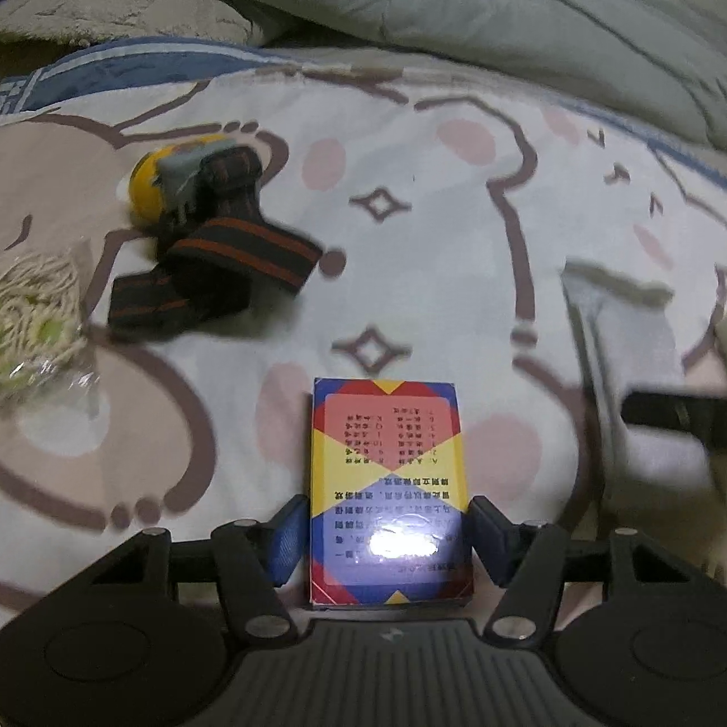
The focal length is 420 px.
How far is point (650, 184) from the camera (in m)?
0.293
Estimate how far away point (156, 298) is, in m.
0.163
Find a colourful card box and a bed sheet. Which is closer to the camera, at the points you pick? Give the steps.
Colourful card box: pixel (390, 498), depth ≈ 13.9 cm
Bed sheet: pixel (448, 198), depth ≈ 24.2 cm
Depths: 13.9 < 24.2
Closer: colourful card box
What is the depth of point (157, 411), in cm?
16.9
